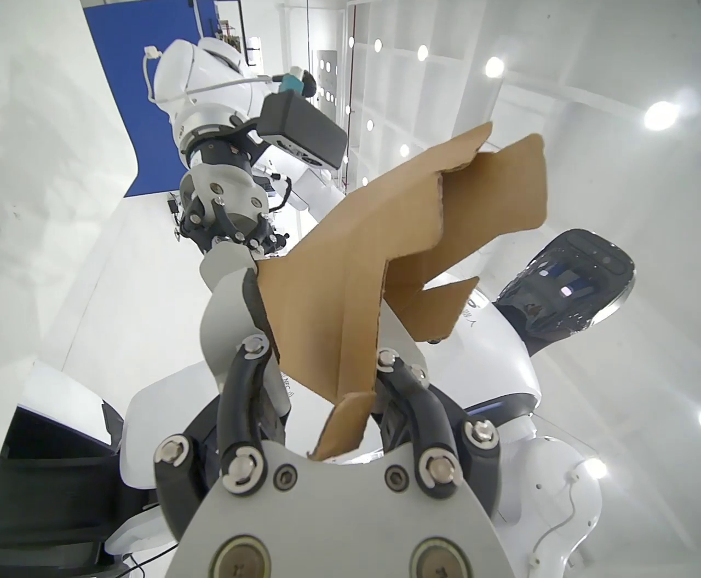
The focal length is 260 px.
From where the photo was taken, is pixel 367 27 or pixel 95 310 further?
pixel 367 27

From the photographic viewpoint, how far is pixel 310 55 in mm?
5565

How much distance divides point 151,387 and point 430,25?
6362mm

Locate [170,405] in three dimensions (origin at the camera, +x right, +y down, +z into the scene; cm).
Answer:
(-24.4, 15.6, 36.4)

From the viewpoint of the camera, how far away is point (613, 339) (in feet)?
9.878

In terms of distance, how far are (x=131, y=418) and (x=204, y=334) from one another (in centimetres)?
40.3

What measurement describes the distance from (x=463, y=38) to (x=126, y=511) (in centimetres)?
618.9

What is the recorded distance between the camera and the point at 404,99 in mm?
5219

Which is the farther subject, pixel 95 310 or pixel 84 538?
pixel 95 310

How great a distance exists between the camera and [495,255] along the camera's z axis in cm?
489.3

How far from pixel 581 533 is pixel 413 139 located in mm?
6416

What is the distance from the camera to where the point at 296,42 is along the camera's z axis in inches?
206.51

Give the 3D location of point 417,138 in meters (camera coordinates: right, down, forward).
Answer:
(1.585, -3.284, 5.363)

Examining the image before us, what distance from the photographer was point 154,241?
2099mm

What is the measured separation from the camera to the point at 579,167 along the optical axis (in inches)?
134.24

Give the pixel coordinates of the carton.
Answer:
[350, 258]

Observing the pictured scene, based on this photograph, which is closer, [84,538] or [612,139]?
[84,538]

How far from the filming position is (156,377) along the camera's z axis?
5.748 feet
